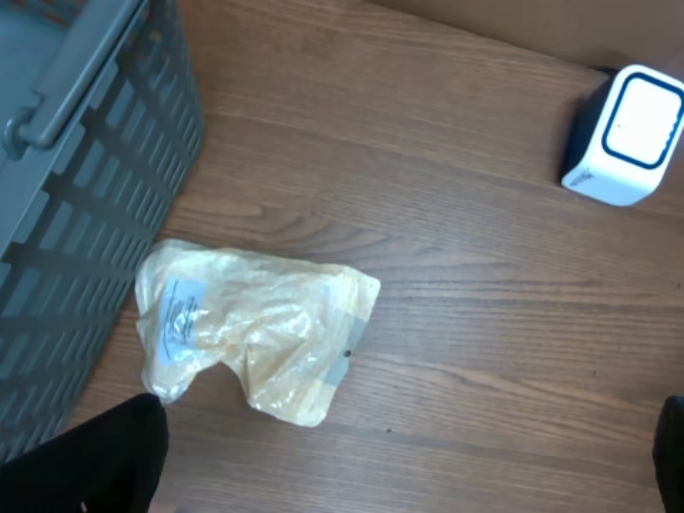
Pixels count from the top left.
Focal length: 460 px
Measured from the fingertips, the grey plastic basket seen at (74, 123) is 19.0 cm away.
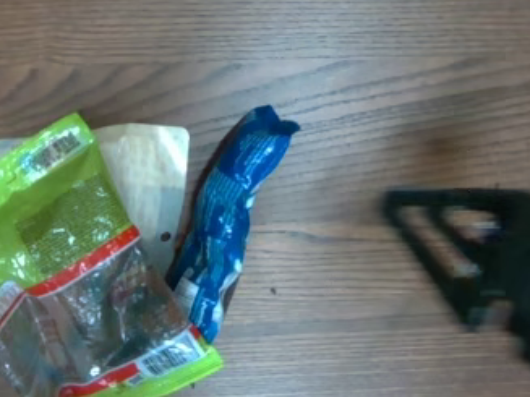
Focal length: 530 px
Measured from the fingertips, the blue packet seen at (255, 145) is 24.9 cm away.
